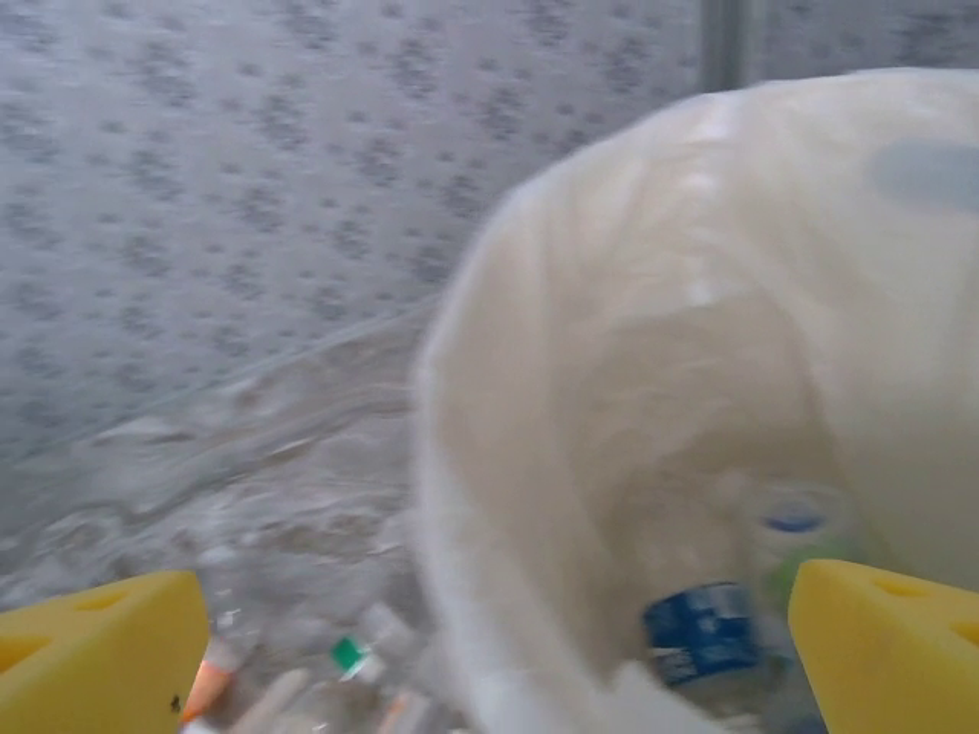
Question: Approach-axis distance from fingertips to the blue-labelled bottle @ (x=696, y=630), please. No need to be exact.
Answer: 0.18 m

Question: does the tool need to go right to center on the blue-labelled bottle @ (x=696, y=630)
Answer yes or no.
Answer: Yes

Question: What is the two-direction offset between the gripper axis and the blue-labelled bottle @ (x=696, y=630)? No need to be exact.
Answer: 0.12 m to the right, 0.21 m down

